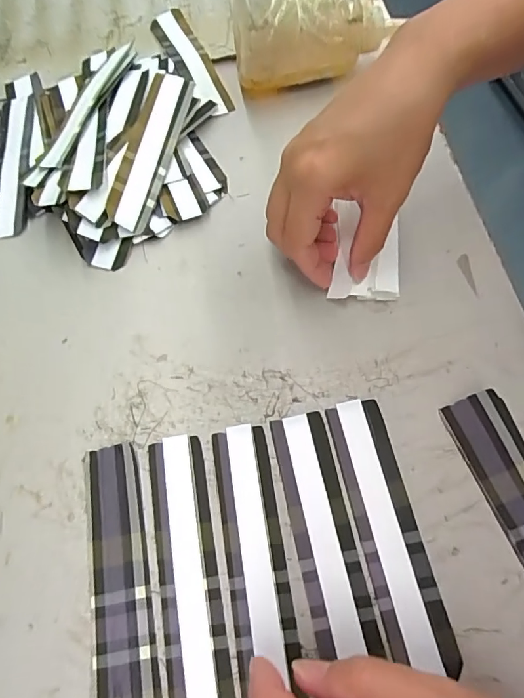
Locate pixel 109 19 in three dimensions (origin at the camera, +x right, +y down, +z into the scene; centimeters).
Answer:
(-14.3, -30.8, 43.1)

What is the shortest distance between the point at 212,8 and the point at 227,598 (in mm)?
494

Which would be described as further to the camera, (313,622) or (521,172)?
(521,172)

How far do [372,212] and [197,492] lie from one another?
0.618ft

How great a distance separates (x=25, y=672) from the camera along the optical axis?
222 mm

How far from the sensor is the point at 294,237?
0.896 ft

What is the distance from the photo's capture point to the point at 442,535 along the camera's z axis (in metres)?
0.244

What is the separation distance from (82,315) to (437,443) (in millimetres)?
240

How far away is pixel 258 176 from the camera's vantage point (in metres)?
0.350

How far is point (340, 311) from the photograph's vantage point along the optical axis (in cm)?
30.1

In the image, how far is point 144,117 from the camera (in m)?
0.341

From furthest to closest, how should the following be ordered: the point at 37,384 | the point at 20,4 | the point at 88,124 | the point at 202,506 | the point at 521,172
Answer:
the point at 521,172 → the point at 20,4 → the point at 88,124 → the point at 37,384 → the point at 202,506

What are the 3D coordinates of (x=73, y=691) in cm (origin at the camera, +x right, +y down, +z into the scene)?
(-9.2, 16.8, 21.9)

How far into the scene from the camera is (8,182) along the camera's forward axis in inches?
13.74

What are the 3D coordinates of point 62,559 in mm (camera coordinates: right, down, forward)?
(-108, 114, 243)

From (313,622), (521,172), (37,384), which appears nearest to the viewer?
(313,622)

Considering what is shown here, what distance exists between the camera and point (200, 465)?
265 mm

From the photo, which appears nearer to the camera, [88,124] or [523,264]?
[88,124]

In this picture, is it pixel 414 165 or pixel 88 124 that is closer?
pixel 414 165

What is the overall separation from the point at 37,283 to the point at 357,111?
234 millimetres

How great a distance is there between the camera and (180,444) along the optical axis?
0.270 meters

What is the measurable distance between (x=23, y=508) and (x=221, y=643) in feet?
0.431

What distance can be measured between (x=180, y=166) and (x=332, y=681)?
328mm
